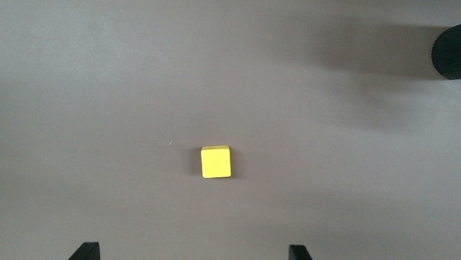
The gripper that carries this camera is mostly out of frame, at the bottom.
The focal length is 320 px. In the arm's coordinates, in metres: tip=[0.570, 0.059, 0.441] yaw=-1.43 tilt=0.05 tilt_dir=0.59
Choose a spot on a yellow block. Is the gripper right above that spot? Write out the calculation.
Yellow block: pixel (215, 155)
Going straight down, the gripper lands at: (215, 154)
Error right in the image ≈ 0.000 m
Error up in the image ≈ -0.003 m
Image right, in the arm's axes = (cos(yaw), sin(yaw)) = (cos(-1.43), sin(-1.43)) = (0.140, -0.990)
Image up, in the arm's axes = (-sin(yaw), cos(yaw)) = (0.990, 0.140)
Move = error right * image right + error up * image up = 0.000 * (0.140, -0.990) + (-0.003) * (0.990, 0.140) = (-0.003, 0.000) m
New position = tip + move = (0.570, 0.059) + (-0.003, 0.000) = (0.567, 0.059) m
Distance to move = sqrt((-0.003)^2 + 0.000^2) = 0.003 m
Lined up (within 0.02 m)? 0.003 < 0.02, so yes
